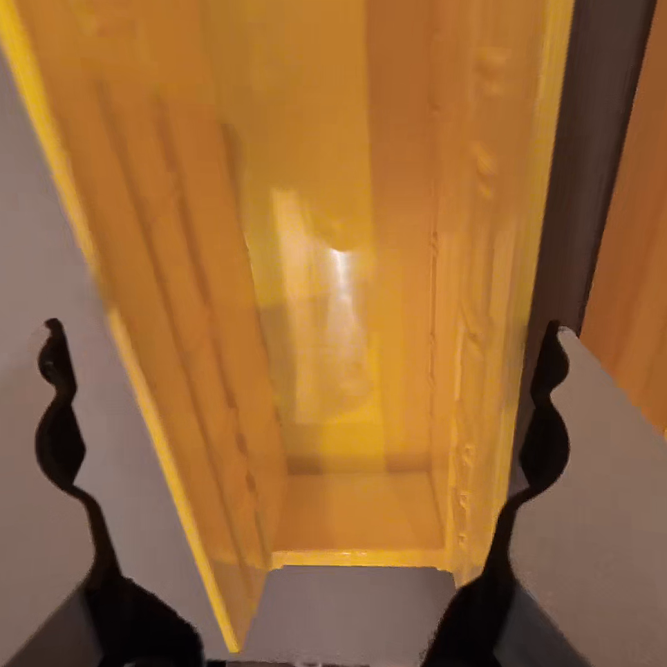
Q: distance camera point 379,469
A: about 30.1 cm
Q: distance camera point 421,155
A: about 21.7 cm
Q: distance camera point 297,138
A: about 21.5 cm
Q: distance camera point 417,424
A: about 28.4 cm
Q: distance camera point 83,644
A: about 6.3 cm
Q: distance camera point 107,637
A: about 6.7 cm
